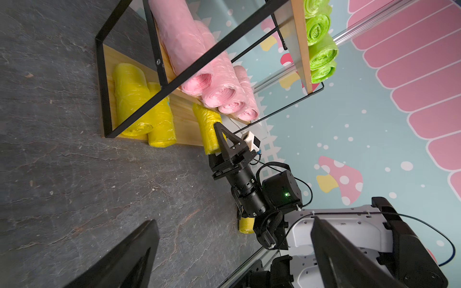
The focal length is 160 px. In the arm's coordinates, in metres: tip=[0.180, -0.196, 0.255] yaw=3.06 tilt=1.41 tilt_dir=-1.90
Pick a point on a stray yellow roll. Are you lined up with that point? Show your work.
Stray yellow roll: at (162, 135)
Where the gripper would land if it went straight down: (66, 275)
Offset right in the image: about 0.015 m
Offset up in the image: about 0.210 m
Image right, in the arm's axes = (cos(yaw), sin(yaw)) = (cos(3.06), sin(3.06)) = (-0.997, 0.082)
Image up, in the arm's axes = (-sin(yaw), cos(yaw)) = (-0.082, -0.997)
Move = offset right * image right + offset up * image up = 0.015 * (-0.997, 0.082) + 0.210 * (-0.082, -0.997) = (-0.032, -0.208) m
Goal = tip + move = (0.180, -0.196) + (-0.032, -0.208) = (0.148, -0.404) m
Length of the move = sqrt((-0.032)^2 + (-0.208)^2) = 0.210 m
Lined up (within 0.02 m)? 0.210 >= 0.02, so no
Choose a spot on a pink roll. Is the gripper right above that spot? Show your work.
Pink roll: at (181, 37)
Where the gripper would land if it went straight down: (66, 275)
Offset right in the image: about -0.078 m, ignoring height (the point only appears right of the landing spot because of the viewpoint)
Offset up in the image: about 0.196 m
Image right, in the arm's axes = (cos(yaw), sin(yaw)) = (cos(3.06), sin(3.06)) = (-0.997, 0.082)
Image up, in the arm's axes = (-sin(yaw), cos(yaw)) = (-0.082, -0.997)
Move = offset right * image right + offset up * image up = -0.078 * (-0.997, 0.082) + 0.196 * (-0.082, -0.997) = (0.062, -0.202) m
Goal = tip + move = (0.180, -0.196) + (0.062, -0.202) = (0.242, -0.398) m
Length of the move = sqrt(0.062^2 + (-0.202)^2) = 0.211 m
Lined up (within 0.02 m)? 0.211 >= 0.02, so no
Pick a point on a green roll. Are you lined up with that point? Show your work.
Green roll: at (319, 75)
Where the gripper would land if it went straight down: (66, 275)
Offset right in the image: about 0.129 m
Offset up in the image: about 0.286 m
Image right, in the arm's axes = (cos(yaw), sin(yaw)) = (cos(3.06), sin(3.06)) = (-0.997, 0.082)
Image up, in the arm's axes = (-sin(yaw), cos(yaw)) = (-0.082, -0.997)
Move = offset right * image right + offset up * image up = 0.129 * (-0.997, 0.082) + 0.286 * (-0.082, -0.997) = (-0.152, -0.275) m
Goal = tip + move = (0.180, -0.196) + (-0.152, -0.275) = (0.028, -0.471) m
Length of the move = sqrt((-0.152)^2 + (-0.275)^2) = 0.314 m
Lined up (within 0.02 m)? 0.314 >= 0.02, so no
